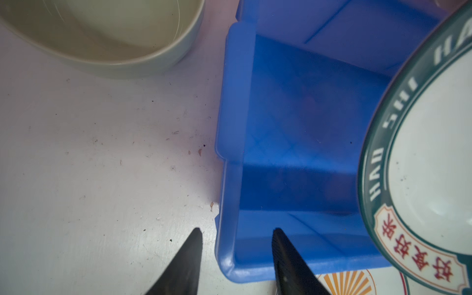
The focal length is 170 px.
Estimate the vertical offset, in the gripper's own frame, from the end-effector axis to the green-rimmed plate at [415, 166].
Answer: Go 2.3 centimeters up.
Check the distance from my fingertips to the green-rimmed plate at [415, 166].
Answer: Around 13.5 centimeters to the green-rimmed plate at [415, 166].
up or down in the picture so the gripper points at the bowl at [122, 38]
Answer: Up.
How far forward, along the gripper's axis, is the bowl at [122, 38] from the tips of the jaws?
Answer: Something like 14.9 centimeters.
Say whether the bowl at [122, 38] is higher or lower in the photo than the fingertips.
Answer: In the photo, the bowl at [122, 38] appears higher than the fingertips.
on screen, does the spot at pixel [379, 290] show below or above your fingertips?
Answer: The spot at pixel [379, 290] appears below the fingertips in the picture.
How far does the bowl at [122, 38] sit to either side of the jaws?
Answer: That's 12.2 centimeters left.
